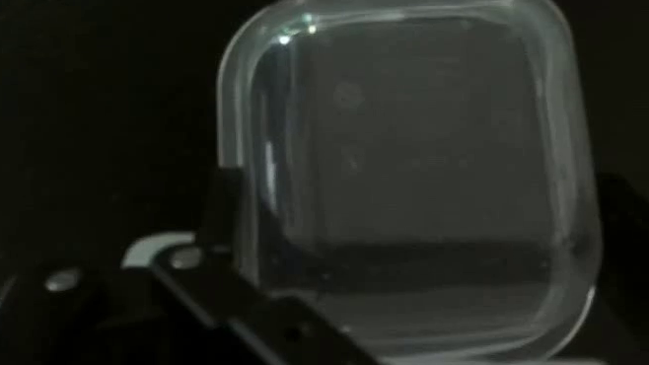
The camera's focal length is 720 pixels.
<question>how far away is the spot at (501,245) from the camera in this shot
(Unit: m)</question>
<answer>0.159 m, roughly.</answer>
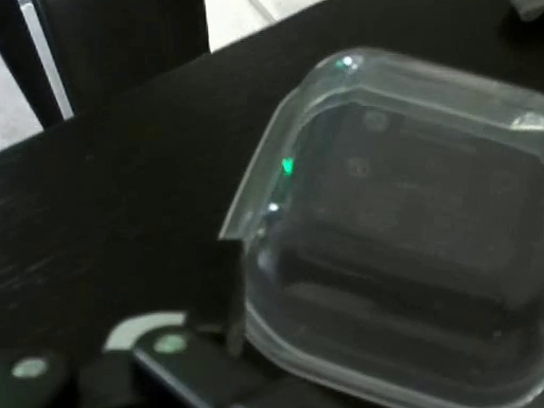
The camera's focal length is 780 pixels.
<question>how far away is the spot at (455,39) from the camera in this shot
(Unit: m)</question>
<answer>0.240 m, roughly.</answer>
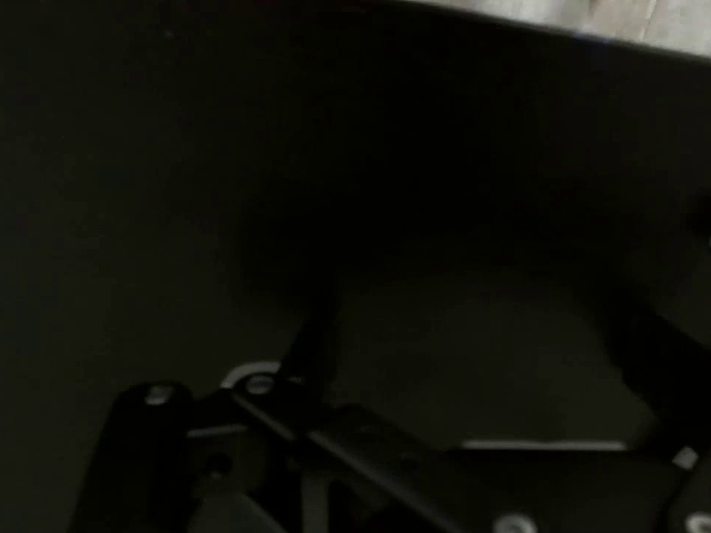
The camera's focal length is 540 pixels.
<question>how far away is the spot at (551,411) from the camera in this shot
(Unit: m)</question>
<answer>0.163 m, roughly.</answer>
